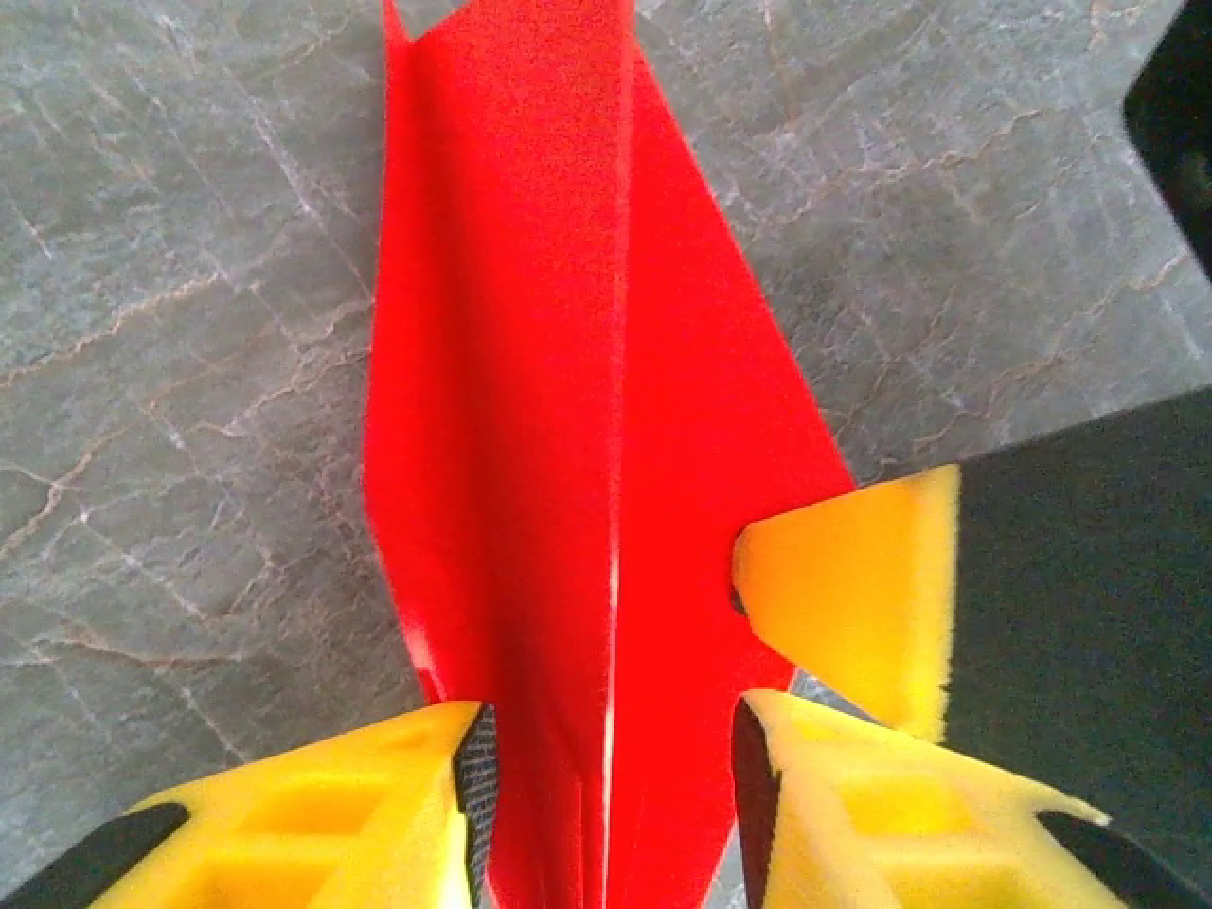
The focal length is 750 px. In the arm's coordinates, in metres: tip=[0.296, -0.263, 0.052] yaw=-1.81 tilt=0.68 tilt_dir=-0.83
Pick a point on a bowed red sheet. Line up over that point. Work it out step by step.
Bowed red sheet: at (591, 406)
Spot straight below the gripper: (528, 683)
Gap right in the image ≈ 0.009 m
Gap up in the image ≈ 0.046 m
Image right, in the arm's axes = (cos(yaw), sin(yaw)) = (cos(-1.81), sin(-1.81)) = (-0.237, -0.972)
Image up, in the arm's axes = (-sin(yaw), cos(yaw)) = (0.972, -0.237)
Move = gap right × image right + gap up × image up = 0.009 × (-0.237, -0.972) + 0.046 × (0.972, -0.237) = (0.043, -0.020) m
New position = tip + move = (0.296, -0.263) + (0.043, -0.020) = (0.339, -0.283) m
Distance to move = √(0.043² + (-0.020)²) = 0.047 m
Lined up before the move (within 0.02 m)? 0.047 ≥ 0.02, so no
